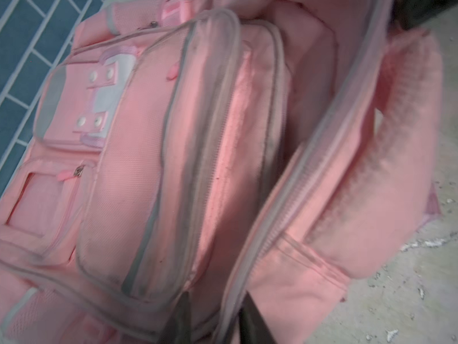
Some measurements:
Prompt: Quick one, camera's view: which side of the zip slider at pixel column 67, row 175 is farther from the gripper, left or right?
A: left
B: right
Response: A

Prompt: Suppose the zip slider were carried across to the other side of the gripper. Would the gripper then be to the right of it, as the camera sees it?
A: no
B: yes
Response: A

